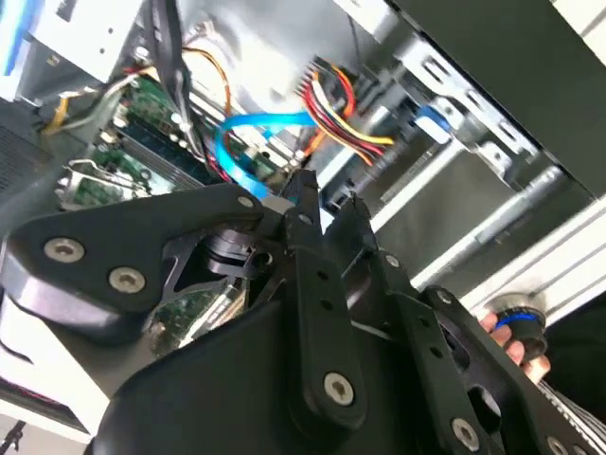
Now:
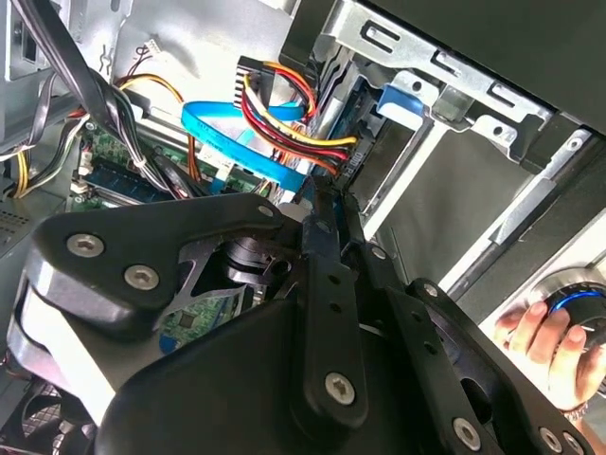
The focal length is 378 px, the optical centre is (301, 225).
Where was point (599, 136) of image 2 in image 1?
[568, 175]
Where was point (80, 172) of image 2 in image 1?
[116, 123]
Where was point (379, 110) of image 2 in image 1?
[416, 121]
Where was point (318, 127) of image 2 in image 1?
[362, 124]
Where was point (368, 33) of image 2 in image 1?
[427, 64]
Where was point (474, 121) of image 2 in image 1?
[481, 146]
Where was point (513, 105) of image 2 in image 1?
[514, 139]
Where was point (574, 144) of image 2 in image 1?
[548, 177]
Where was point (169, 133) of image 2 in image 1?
[203, 105]
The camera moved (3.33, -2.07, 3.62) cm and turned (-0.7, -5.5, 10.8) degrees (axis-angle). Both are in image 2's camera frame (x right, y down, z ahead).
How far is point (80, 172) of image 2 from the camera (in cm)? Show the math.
In image 1: (116, 123)
Lens distortion: small
Without the rotation = (116, 123) rotated by (0.7, 5.5, -10.8) degrees = (143, 154)
Shift in x = 143 - 80 = 63 px
Pixels from centre = 143 - 301 = -158 px
Depth = (focal length · move right - pixels from centre · move ahead) / shift = (378 · 3.33 - (-158) · 3.62) / 63 = (1258.74 - (-571.96)) / 63 = 1830.7 / 63 = 29.1 cm
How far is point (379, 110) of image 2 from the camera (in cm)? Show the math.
In image 1: (416, 121)
Lens distortion: small
Without the rotation = (416, 121) rotated by (0.7, 5.5, -10.8) degrees = (434, 89)
Shift in x = 434 - 379 = 55 px
Pixels from centre = 434 - 301 = 133 px
Depth = (focal length · move right - pixels from centre · move ahead) / shift = (378 · 3.33 - 133 · 3.62) / 55 = (1258.74 - 481.46) / 55 = 777.28 / 55 = 14.1 cm
